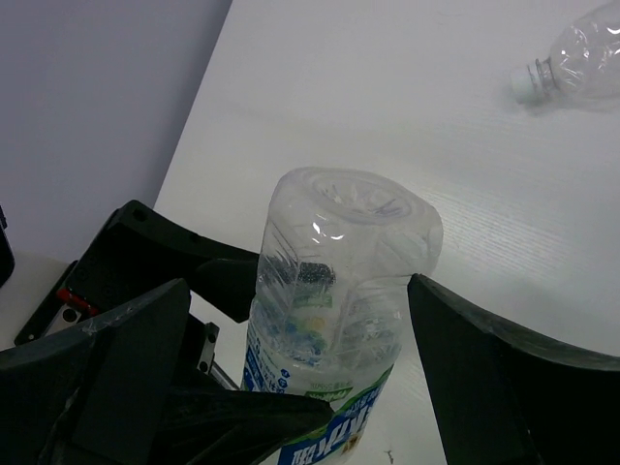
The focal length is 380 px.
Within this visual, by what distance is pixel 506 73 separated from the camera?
0.36 metres

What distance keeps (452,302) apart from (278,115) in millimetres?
481

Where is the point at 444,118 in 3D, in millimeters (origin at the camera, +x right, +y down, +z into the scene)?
(136, -120, 393)

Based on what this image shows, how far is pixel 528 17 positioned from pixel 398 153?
17.1 centimetres

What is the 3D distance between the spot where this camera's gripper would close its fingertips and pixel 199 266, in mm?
85

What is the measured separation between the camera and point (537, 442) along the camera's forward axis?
2.60 inches

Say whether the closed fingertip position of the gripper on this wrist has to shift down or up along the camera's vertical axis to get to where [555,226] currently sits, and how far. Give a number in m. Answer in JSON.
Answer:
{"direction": "up", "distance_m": 0.027}

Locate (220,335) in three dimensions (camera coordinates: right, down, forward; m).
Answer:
(-0.130, 0.143, 0.544)

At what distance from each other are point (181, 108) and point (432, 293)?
0.70 m

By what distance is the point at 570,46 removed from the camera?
33.3 cm

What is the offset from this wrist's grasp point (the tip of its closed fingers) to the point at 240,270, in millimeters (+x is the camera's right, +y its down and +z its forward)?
(-34, 0, 64)

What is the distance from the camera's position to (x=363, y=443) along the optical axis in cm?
38.9

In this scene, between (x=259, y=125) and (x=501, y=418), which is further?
(x=259, y=125)

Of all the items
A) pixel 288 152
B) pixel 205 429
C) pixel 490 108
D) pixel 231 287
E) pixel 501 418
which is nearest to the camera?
pixel 501 418

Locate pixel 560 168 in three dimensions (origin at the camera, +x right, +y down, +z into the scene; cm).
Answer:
(21.1, -5.7, 32.2)

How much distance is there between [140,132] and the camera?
0.68 meters

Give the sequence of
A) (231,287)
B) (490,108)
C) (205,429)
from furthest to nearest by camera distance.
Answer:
(490,108)
(231,287)
(205,429)

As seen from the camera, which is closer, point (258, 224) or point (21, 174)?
point (258, 224)

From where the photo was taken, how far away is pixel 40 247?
0.64 metres

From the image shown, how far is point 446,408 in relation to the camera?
109 millimetres

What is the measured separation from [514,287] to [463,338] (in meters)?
0.27

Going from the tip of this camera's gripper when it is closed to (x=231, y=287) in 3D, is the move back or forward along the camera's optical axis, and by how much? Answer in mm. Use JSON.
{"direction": "forward", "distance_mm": 73}

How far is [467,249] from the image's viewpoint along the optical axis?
358 millimetres

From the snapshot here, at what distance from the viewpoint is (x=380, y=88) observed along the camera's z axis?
44.7 cm

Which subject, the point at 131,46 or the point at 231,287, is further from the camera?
the point at 131,46

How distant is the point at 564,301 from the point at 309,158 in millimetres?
320

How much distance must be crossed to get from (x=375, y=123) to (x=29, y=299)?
0.37 metres
